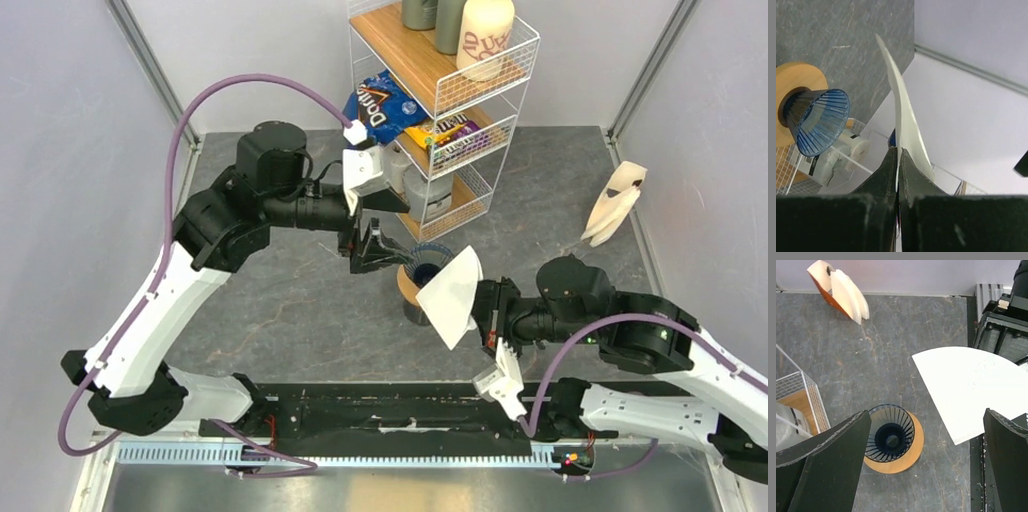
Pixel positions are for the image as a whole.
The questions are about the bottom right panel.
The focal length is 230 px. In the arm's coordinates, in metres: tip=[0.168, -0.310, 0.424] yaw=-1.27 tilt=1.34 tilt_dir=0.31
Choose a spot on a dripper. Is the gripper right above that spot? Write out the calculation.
Dripper: pixel (889, 434)
Spot straight below the gripper: (936, 475)
Offset right in the picture: about -0.088 m
Offset up in the picture: about 0.063 m
Picture right, in the arm's axes = (cos(yaw), sin(yaw)) = (cos(-1.27), sin(-1.27)) = (0.296, -0.955)
Picture up, in the arm's axes = (-sin(yaw), cos(yaw)) = (0.955, 0.296)
Move = offset right * picture right + offset up * picture up = -0.088 * (0.296, -0.955) + 0.063 * (0.955, 0.296) = (0.034, 0.103) m
Target = tip + move = (0.168, -0.310) + (0.034, 0.103) = (0.202, -0.207) m
Distance to move = sqrt(0.034^2 + 0.103^2) = 0.108 m
Lined up (within 0.02 m)? 0.108 >= 0.02, so no
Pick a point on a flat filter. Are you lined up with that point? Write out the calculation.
Flat filter: pixel (976, 388)
Spot straight below the gripper: (936, 475)
Offset right in the picture: about 0.048 m
Offset up in the picture: about 0.057 m
Picture right, in the arm's axes = (cos(yaw), sin(yaw)) = (cos(-1.27), sin(-1.27)) = (0.296, -0.955)
Picture up, in the arm's axes = (-sin(yaw), cos(yaw)) = (0.955, 0.296)
Move = offset right * picture right + offset up * picture up = 0.048 * (0.296, -0.955) + 0.057 * (0.955, 0.296) = (0.069, -0.029) m
Target = tip + move = (0.168, -0.310) + (0.069, -0.029) = (0.237, -0.339) m
Distance to move = sqrt(0.069^2 + (-0.029)^2) = 0.075 m
Lined up (within 0.02 m)? 0.075 >= 0.02, so no
